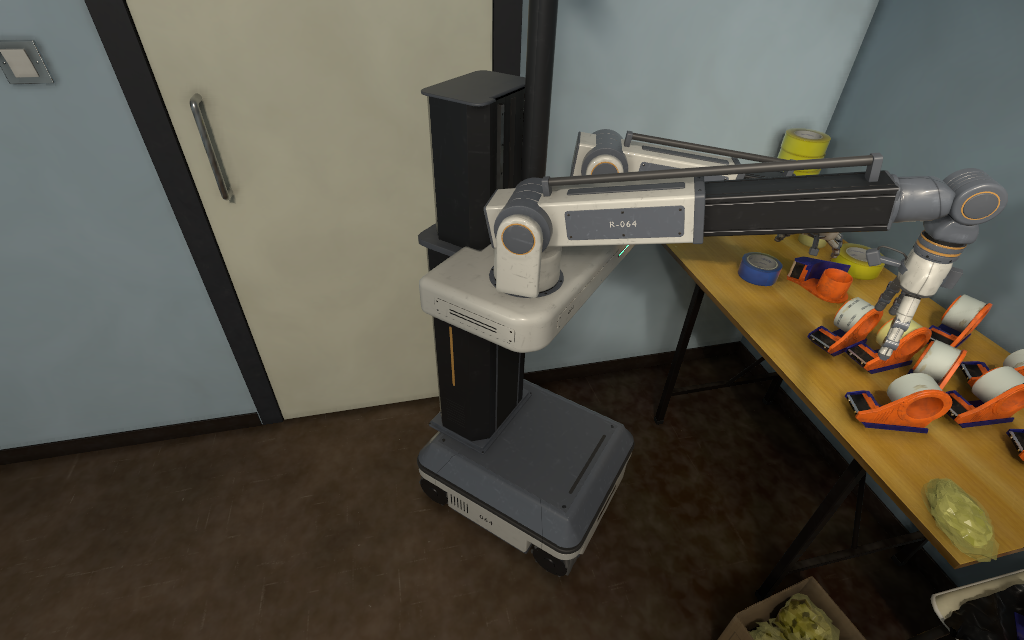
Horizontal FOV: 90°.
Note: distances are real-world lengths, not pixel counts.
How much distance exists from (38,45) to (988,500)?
6.887 feet

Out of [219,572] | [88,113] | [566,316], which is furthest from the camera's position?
[219,572]

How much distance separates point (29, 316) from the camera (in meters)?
1.457

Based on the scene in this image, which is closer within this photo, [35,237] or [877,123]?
[35,237]

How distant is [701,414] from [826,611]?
0.818 metres

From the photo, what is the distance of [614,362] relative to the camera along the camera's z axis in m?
2.149

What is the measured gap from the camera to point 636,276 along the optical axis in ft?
6.213

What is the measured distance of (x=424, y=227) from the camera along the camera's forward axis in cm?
156.9

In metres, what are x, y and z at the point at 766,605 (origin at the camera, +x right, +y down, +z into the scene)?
(0.646, 0.725, 1.295)

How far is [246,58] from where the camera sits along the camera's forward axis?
3.924 ft

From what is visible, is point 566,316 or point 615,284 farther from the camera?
point 615,284

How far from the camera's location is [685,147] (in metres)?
1.122

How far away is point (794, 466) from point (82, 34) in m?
2.371

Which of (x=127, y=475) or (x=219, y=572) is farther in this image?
(x=127, y=475)

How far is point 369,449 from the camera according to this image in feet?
6.035

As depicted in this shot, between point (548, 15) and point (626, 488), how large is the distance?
4.715ft

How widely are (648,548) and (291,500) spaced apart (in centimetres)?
115.5

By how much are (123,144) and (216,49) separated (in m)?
0.341

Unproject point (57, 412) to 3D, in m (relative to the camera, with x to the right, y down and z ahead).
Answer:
(-1.493, 0.304, 1.676)

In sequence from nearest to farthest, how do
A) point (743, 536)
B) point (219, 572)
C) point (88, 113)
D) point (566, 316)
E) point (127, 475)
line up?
point (566, 316), point (88, 113), point (219, 572), point (743, 536), point (127, 475)

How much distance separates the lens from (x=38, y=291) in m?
1.419

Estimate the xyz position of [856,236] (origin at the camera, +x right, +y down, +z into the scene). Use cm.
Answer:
(110.0, -26.7, 162.9)

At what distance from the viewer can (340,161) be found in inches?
54.72
